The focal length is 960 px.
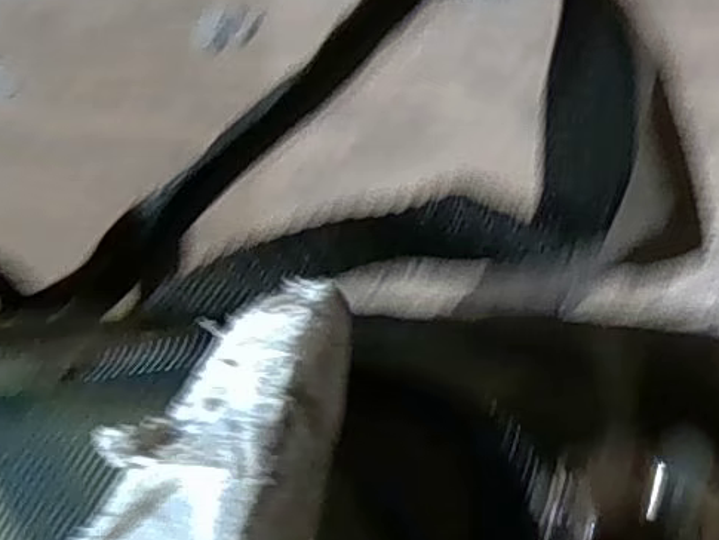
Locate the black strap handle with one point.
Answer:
(572,92)

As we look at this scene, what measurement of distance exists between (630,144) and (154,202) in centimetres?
19.4

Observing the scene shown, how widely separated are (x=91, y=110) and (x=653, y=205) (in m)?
0.236

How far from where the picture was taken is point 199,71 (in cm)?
37.5

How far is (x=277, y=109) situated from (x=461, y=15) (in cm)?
7.7

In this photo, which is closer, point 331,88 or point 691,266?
point 691,266

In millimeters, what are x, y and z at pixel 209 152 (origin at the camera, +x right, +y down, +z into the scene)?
(-51, -41, 366)

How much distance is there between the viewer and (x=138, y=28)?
1.297 feet

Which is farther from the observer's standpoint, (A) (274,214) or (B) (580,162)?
(A) (274,214)

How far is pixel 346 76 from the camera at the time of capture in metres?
0.333

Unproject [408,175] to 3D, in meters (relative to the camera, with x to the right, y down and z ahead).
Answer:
(0.017, -0.030, 0.321)

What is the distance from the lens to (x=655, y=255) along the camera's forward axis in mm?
274

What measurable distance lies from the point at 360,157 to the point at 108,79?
4.97 inches

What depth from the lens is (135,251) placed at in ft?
1.231

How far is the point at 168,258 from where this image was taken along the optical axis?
1.211 ft

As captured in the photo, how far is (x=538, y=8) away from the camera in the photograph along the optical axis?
11.49 inches

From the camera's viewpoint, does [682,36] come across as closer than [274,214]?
Yes

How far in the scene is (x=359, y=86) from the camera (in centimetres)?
33.0
